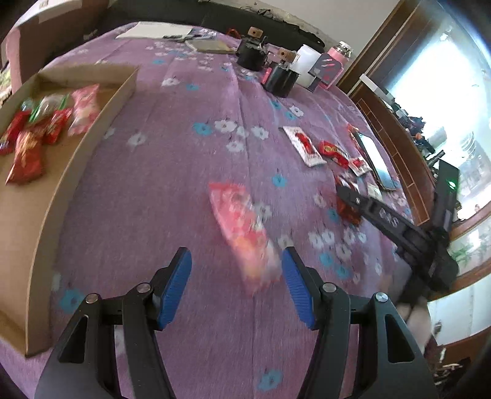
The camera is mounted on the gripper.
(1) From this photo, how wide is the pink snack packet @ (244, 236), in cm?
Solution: 3.2 cm.
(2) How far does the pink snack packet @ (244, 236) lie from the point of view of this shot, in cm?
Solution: 14.3 cm.
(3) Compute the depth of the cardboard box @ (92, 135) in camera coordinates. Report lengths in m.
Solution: 0.118 m.
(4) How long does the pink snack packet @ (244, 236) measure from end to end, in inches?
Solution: 3.7 in.
